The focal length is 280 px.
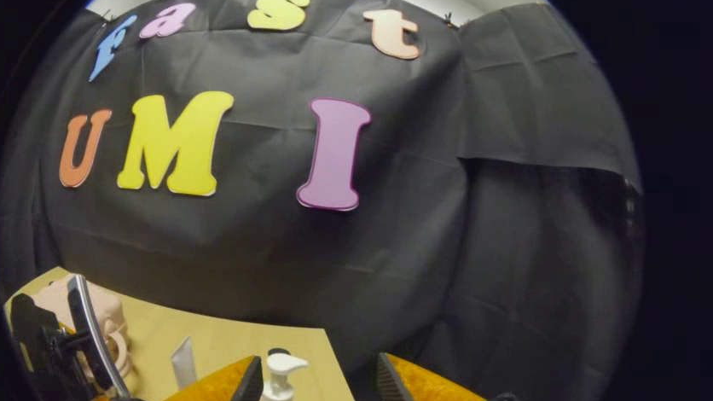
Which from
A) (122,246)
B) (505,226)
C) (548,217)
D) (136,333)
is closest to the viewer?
(136,333)

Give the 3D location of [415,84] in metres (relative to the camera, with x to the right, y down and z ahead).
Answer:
(0.202, -0.432, 0.788)

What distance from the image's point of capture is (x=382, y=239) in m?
0.77

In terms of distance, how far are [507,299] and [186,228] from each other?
3.130 ft

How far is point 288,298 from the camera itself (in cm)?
67.9

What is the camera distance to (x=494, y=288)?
0.73 meters

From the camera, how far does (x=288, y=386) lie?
0.26 meters

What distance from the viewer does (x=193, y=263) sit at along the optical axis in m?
0.60

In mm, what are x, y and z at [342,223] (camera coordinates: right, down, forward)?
(-37, 68, 714)

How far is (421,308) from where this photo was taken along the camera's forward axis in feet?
2.76

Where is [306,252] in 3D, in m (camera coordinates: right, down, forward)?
(-0.130, 0.153, 0.683)

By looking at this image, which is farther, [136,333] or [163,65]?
[163,65]

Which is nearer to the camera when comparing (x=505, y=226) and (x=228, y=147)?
(x=228, y=147)

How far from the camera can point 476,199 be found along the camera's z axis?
0.89m

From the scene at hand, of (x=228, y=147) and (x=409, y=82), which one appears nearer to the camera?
(x=228, y=147)

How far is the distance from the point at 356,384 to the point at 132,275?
2.893 ft

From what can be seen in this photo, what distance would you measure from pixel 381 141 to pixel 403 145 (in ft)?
0.29

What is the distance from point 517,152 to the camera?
28.99 inches

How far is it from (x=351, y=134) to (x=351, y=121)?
0.04 m

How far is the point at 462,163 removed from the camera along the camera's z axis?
0.91m

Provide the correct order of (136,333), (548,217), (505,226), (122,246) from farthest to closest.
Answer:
(505,226)
(548,217)
(122,246)
(136,333)

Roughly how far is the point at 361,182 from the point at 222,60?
59.7 centimetres

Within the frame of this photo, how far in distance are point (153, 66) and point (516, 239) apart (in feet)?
4.22
